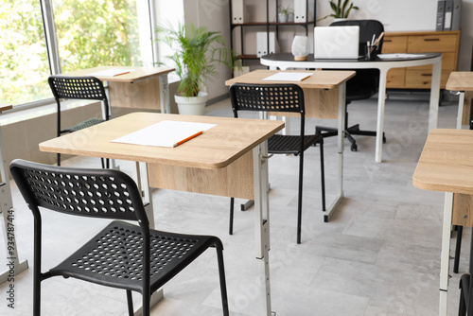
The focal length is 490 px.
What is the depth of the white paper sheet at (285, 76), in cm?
292.8
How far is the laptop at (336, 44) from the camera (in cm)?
396.9
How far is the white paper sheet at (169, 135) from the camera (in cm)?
170.4
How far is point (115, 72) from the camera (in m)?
3.656
